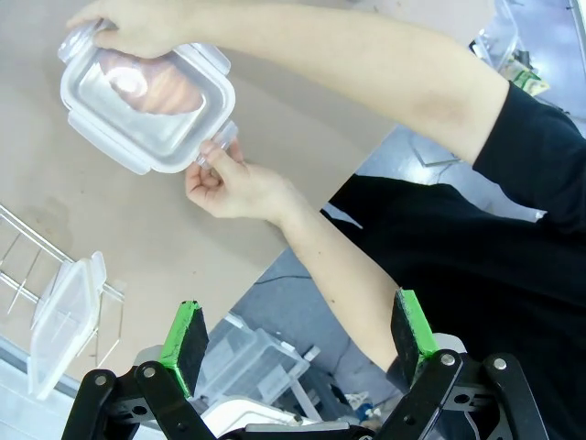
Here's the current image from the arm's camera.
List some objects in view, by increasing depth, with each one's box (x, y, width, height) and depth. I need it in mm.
1. clear plastic lid: [27, 252, 79, 148], 326 mm
2. metal wire rack: [0, 204, 125, 164], 352 mm
3. white plastic container: [201, 398, 113, 40], 647 mm
4. clear plastic storage bin: [474, 0, 45, 71], 1728 mm
5. clear plastic storage bin: [194, 322, 115, 83], 1747 mm

